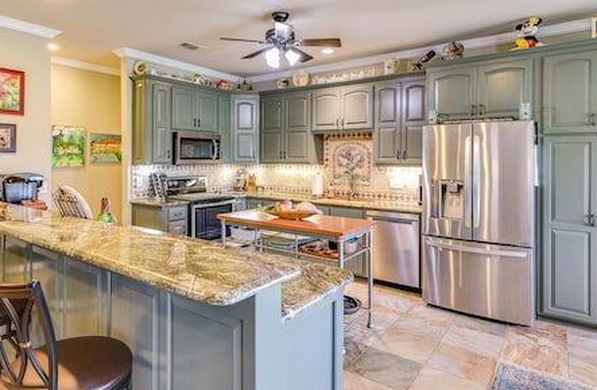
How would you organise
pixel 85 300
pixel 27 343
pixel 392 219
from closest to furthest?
pixel 27 343 < pixel 85 300 < pixel 392 219

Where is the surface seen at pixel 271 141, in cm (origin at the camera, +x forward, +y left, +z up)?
(566, 41, 80)

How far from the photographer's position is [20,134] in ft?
11.5

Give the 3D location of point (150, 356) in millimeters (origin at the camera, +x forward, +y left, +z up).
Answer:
(1446, 552, -593)

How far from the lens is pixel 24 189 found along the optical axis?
10.3 feet

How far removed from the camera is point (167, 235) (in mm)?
1841

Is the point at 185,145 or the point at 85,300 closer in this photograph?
the point at 85,300

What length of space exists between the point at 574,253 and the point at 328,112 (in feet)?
9.71

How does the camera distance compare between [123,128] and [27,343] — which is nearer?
[27,343]

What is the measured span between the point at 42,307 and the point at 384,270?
3816 mm

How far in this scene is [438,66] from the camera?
13.0 ft

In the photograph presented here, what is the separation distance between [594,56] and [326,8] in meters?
2.24

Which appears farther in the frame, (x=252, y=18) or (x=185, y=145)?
(x=185, y=145)

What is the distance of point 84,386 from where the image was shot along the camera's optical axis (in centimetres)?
125

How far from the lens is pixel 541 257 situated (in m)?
3.67

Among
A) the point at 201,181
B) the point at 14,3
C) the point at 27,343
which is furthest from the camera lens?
the point at 201,181

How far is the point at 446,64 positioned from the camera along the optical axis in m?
3.90

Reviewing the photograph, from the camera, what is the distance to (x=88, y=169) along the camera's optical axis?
16.6 feet

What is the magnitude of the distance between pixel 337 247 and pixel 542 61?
2.45 meters

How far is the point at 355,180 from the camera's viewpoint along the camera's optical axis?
527 centimetres

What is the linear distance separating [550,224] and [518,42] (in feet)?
5.48

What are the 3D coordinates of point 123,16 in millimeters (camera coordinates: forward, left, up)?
(3326, 1595, 1619)

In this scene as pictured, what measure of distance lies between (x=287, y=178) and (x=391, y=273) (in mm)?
2199
